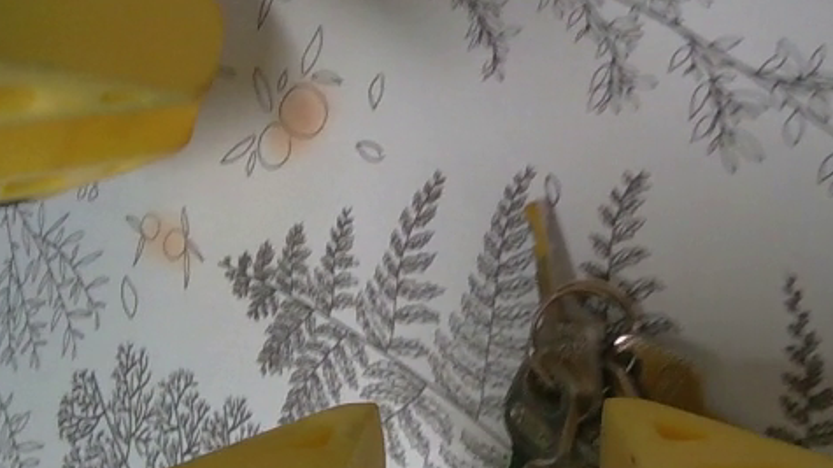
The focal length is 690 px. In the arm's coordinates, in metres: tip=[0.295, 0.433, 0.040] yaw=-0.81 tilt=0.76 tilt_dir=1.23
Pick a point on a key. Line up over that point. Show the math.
Key: at (541, 260)
Going straight down, the gripper lands at: (542, 414)
Offset right in the image ≈ 0.000 m
Offset up in the image ≈ 0.026 m
Image right, in the arm's axes = (cos(yaw), sin(yaw)) = (cos(-0.81), sin(-0.81)) = (0.689, -0.724)
Image up, in the arm's axes = (-sin(yaw), cos(yaw)) = (0.724, 0.689)
Move = offset right · image right + offset up · image up = 0.000 · (0.689, -0.724) + 0.026 · (0.724, 0.689) = (0.019, 0.018) m
New position = tip + move = (0.295, 0.433) + (0.019, 0.018) = (0.314, 0.451) m
Length of the move = √(0.019² + 0.018²) = 0.026 m
Lined up already (within 0.02 m)? 0.026 ≥ 0.02, so no
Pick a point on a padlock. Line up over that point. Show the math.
Padlock: at (672, 374)
Going straight down, the gripper lands at: (542, 414)
Offset right in the image ≈ 0.021 m
Offset up in the image ≈ 0.008 m
Image right, in the arm's axes = (cos(yaw), sin(yaw)) = (cos(-0.81), sin(-0.81)) = (0.689, -0.724)
Image up, in the arm's axes = (-sin(yaw), cos(yaw)) = (0.724, 0.689)
Move = offset right · image right + offset up · image up = 0.021 · (0.689, -0.724) + 0.008 · (0.724, 0.689) = (0.020, -0.010) m
New position = tip + move = (0.295, 0.433) + (0.020, -0.010) = (0.315, 0.423) m
Length of the move = √(0.020² + (-0.010)²) = 0.022 m
Lined up already (within 0.02 m)? 0.022 ≥ 0.02, so no
